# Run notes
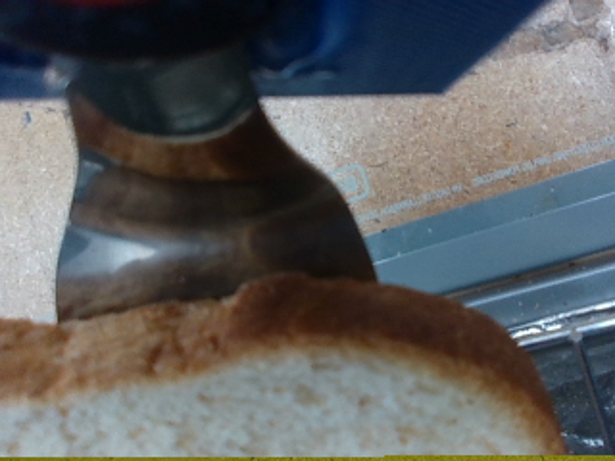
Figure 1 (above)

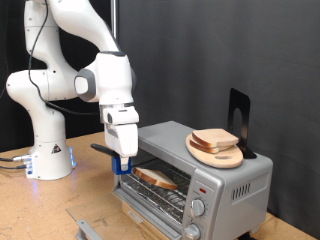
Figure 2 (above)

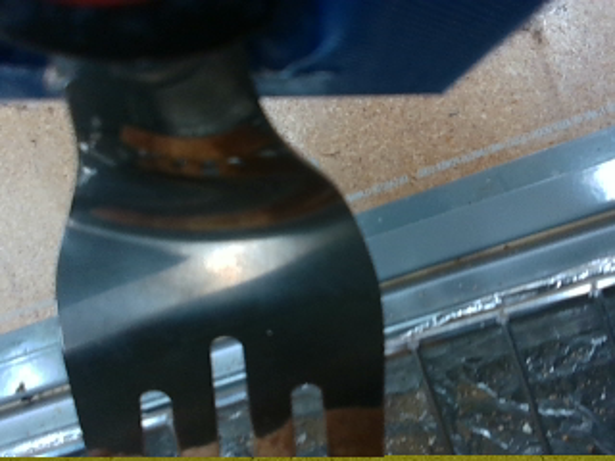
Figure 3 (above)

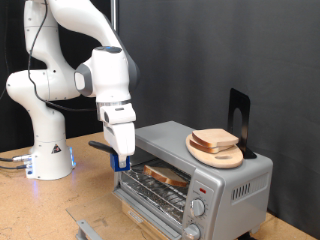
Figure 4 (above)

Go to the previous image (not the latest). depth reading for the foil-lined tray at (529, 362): 0.169m.
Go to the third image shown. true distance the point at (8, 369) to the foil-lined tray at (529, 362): 0.169m.
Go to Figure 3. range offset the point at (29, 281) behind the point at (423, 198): 0.094m.
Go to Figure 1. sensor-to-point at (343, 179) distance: 0.242m.
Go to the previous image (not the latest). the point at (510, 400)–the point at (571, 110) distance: 0.125m.
